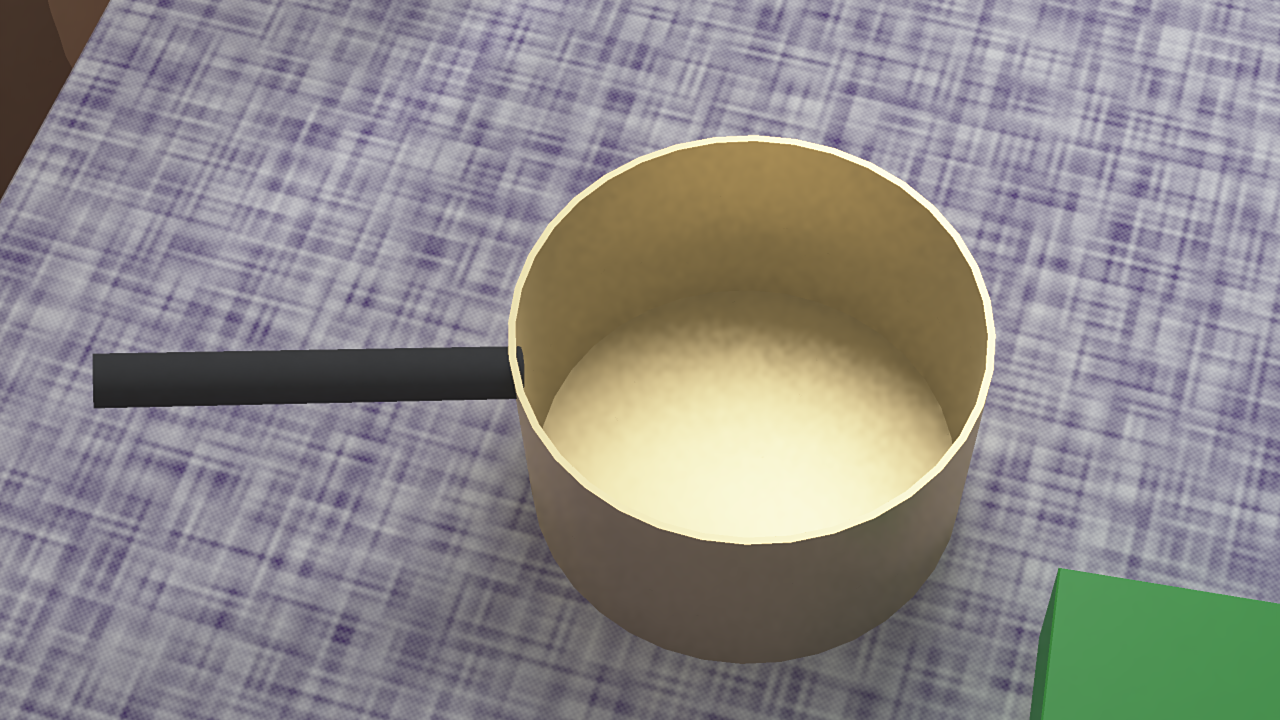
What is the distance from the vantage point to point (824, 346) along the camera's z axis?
1.109 m

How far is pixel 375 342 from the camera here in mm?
1120

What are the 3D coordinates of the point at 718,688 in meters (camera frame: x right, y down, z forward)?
(0.034, 0.140, 1.023)

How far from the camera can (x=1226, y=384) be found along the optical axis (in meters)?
1.099

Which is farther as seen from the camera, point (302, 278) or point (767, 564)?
point (302, 278)

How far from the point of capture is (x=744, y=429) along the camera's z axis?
1.086 metres

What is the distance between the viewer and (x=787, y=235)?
1088 mm

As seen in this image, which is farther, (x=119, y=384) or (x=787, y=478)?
(x=787, y=478)

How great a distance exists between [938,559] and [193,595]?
0.327 meters

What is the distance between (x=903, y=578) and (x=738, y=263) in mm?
180

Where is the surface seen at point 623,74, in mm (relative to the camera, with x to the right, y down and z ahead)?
(-8, -144, 1203)

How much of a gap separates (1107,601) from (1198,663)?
4.3 cm

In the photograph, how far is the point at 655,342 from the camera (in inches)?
43.79

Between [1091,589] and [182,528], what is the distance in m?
0.400

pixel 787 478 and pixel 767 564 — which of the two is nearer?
pixel 767 564

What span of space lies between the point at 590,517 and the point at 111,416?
264 millimetres

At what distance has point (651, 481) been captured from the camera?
1073 millimetres

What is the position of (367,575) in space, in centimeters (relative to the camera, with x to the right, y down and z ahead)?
(-12.0, 9.5, 105.5)

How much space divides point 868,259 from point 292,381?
0.900 feet

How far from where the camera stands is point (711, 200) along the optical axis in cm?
106.8

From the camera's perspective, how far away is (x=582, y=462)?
3.539ft
